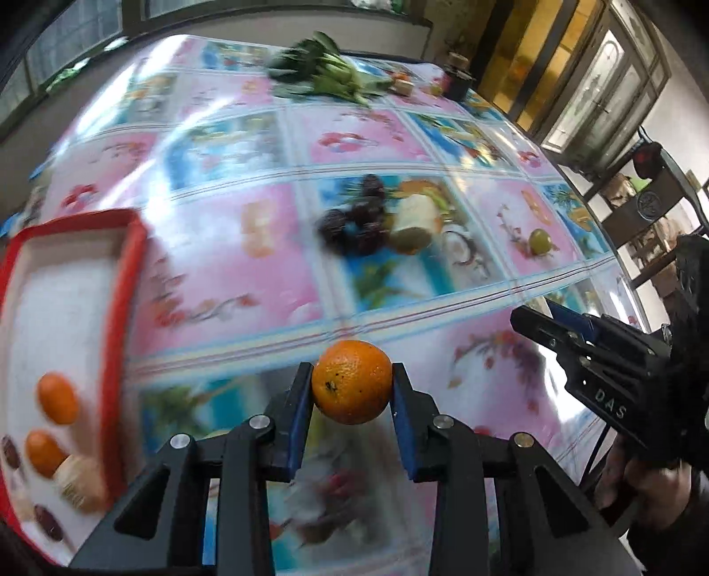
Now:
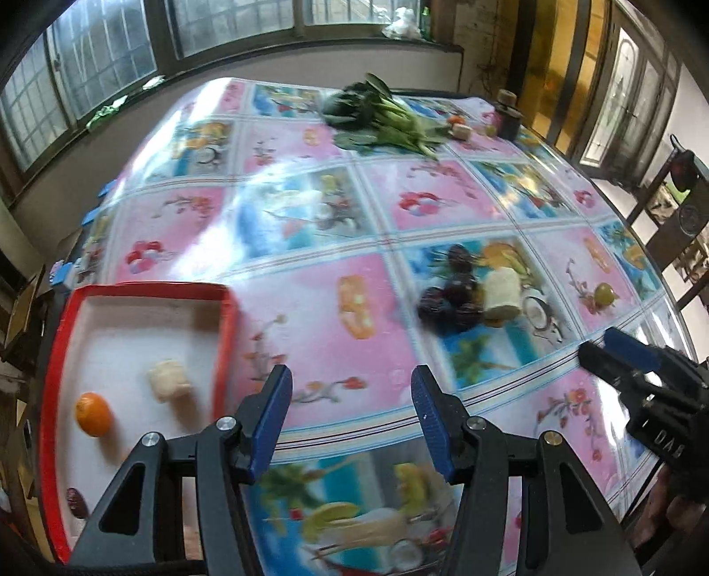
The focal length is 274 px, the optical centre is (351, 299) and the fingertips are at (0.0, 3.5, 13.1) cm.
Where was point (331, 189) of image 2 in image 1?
[257, 129]
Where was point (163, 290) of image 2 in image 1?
[84, 222]
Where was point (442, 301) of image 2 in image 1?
[344, 223]
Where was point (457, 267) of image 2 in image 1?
[366, 193]
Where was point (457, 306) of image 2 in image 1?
[360, 227]
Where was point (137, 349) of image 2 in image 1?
[61, 283]
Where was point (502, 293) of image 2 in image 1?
[412, 217]
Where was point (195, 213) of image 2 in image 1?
[128, 156]
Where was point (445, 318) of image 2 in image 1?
[347, 240]
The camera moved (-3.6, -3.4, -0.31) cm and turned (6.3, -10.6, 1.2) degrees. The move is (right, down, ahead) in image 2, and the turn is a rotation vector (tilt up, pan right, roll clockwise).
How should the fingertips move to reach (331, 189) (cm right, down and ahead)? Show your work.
Same point in image 1: (257, 129)
Lens distortion: too large to triangulate
Estimated depth ≈ 27.6 cm
Right of the camera ≈ -2.1 cm
Down from the camera ≈ -11.8 cm
Offset = (right, down, depth) − fingertips = (-2.1, -11.8, 27.6) − (0.0, 3.5, 13.1) = (-2.1, -15.3, 14.5) cm
Would the fingertips close on that exact spot? no
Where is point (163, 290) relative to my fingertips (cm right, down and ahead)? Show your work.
Same point in image 1: (84, 222)
Lens distortion: too large to triangulate
Estimated depth ≈ 18.0 cm
Right of the camera ≈ -15.0 cm
Down from the camera ≈ -0.7 cm
Offset = (right, down, depth) − fingertips = (-15.0, -0.7, 18.0) − (0.0, 3.5, 13.1) = (-15.0, -4.2, 4.9) cm
Would the fingertips close on that exact spot? no
